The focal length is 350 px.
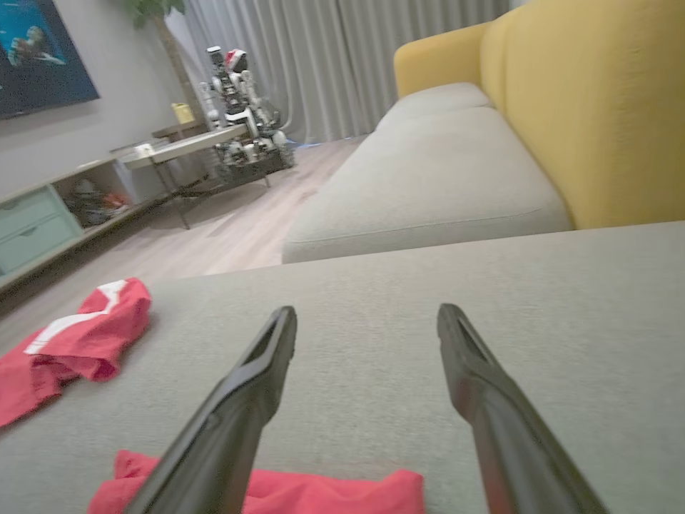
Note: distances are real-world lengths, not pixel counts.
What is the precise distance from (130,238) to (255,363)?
2752mm

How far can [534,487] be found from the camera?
5.4 cm

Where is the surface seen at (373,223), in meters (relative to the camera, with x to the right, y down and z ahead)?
(0.060, -0.062, 0.679)

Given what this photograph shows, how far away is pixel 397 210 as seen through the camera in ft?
2.23

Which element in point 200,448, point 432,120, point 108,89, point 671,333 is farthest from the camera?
point 108,89

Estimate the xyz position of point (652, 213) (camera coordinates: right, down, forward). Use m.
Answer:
(0.451, -0.065, 0.487)

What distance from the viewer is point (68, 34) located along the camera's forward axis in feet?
8.10

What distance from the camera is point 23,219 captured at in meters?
1.88

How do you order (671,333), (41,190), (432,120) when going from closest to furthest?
(671,333)
(432,120)
(41,190)

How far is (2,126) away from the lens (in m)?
2.12

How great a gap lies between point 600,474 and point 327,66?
3.96 meters

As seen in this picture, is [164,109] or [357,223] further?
[164,109]

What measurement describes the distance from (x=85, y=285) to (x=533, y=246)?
215.3 centimetres

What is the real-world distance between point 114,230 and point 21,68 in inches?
44.06

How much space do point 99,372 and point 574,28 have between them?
0.83 meters

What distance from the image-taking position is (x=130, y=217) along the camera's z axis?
3.02 metres

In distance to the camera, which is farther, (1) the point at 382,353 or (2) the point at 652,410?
(1) the point at 382,353

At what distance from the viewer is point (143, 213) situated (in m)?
3.06

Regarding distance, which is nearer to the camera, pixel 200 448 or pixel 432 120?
pixel 200 448

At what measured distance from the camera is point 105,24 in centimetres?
280.4

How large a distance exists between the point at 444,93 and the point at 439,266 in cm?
199.0

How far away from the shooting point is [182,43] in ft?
11.33

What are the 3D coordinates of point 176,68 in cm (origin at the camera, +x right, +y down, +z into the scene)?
(-145.8, -165.3, 329.1)
